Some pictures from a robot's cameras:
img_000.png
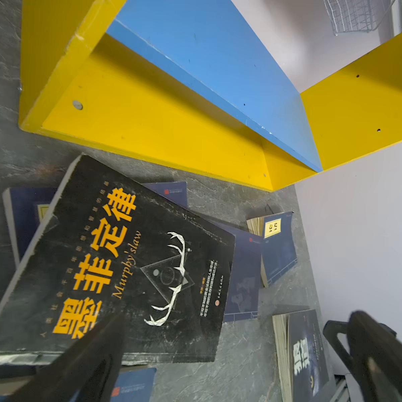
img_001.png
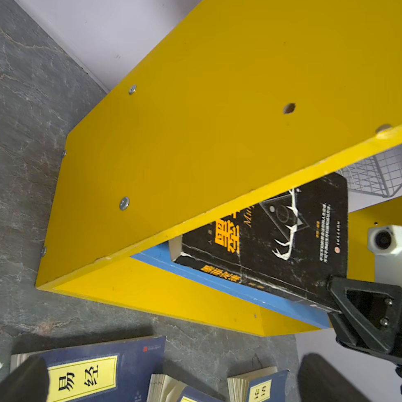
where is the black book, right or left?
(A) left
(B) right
B
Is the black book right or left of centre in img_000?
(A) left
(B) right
A
